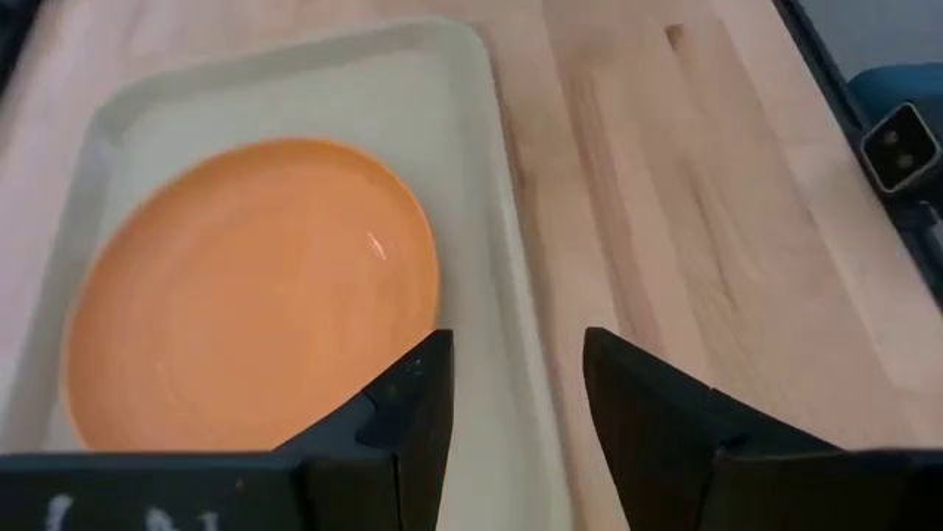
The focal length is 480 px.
Along the gripper's pointing direction, the tray near (385, 89) lies ahead of the fingertips by 35 cm.
The range from the camera to the plate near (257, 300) is 34 cm.
Seen from the wrist camera, the plate is offset from the fingertips by 17 cm to the left.
In the plane normal to the approach direction, the tool must move to align with the tray near (385, 89) by 9 cm to the left and 6 cm up.
